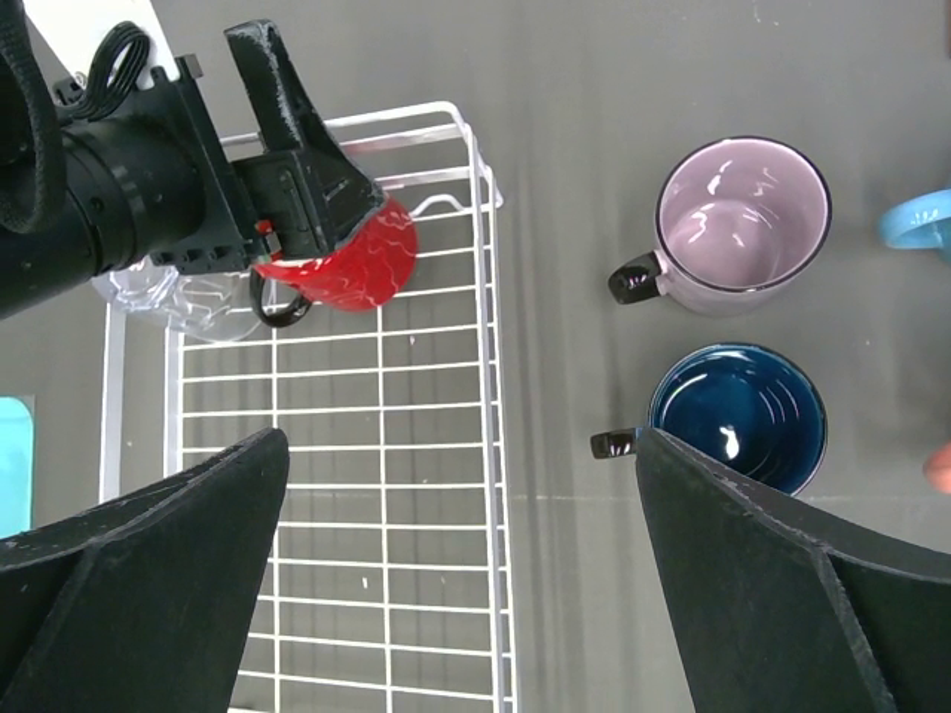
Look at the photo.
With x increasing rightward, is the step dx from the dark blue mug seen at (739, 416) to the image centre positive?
no
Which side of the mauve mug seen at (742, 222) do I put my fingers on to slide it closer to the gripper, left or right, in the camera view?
right
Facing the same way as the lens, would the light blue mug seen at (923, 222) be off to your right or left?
right
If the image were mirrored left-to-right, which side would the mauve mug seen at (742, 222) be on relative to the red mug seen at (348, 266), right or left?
left
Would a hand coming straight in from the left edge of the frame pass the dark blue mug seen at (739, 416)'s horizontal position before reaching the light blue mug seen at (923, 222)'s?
yes
